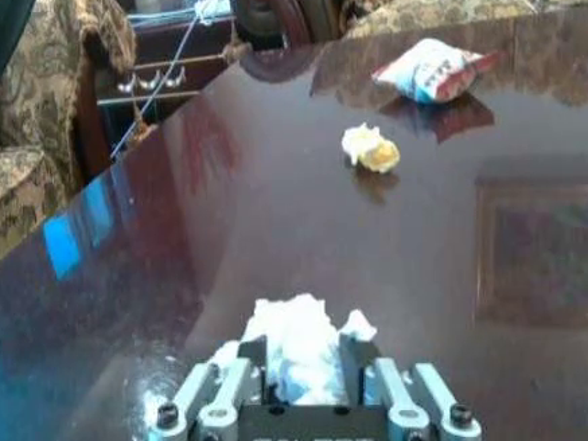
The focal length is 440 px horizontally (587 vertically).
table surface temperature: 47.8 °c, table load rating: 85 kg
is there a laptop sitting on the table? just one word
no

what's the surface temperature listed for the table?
47.8 °c

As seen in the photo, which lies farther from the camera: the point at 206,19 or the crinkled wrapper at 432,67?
the point at 206,19

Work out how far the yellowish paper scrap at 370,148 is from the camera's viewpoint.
14.7 in

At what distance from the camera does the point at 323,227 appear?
12.1 in

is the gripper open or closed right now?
it's partly closed, with something white and crumpled between its fingers.

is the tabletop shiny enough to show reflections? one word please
yes

